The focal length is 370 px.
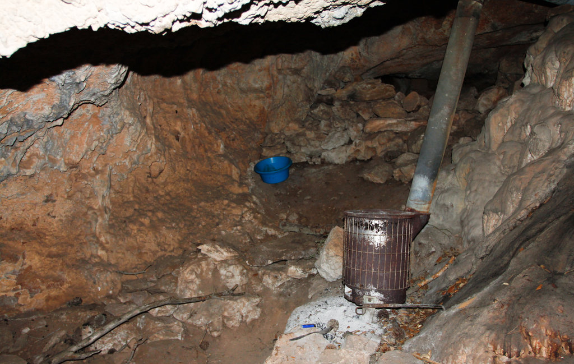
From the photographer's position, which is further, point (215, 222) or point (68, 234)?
point (215, 222)

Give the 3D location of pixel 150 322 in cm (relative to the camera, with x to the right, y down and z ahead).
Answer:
(-174, 179, 468)

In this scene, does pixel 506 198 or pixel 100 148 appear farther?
pixel 100 148

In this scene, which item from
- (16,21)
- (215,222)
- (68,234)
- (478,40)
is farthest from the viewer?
(478,40)

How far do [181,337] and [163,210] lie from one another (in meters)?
1.79

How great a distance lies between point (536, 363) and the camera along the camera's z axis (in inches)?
98.1

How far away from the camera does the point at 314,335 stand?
149 inches

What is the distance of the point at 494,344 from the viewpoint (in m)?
2.73

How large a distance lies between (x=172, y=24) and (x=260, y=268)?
3.60 metres

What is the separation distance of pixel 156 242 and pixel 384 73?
19.0 feet

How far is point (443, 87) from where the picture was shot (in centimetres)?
496

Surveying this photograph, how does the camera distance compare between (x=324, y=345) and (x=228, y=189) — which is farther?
(x=228, y=189)

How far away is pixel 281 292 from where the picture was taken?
506 centimetres

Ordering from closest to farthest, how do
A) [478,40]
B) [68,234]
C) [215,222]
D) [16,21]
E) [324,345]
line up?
[16,21]
[324,345]
[68,234]
[215,222]
[478,40]

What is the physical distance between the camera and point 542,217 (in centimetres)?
340

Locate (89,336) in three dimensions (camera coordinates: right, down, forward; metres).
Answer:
(-2.28, 1.78, 4.25)

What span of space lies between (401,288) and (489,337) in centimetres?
111

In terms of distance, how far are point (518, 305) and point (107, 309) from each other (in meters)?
4.50

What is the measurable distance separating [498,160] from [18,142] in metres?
5.50

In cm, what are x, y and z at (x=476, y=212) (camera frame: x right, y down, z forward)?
(228, 37, 443)

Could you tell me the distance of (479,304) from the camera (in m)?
3.09

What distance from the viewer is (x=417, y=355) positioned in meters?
3.19

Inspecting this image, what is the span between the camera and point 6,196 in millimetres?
4211
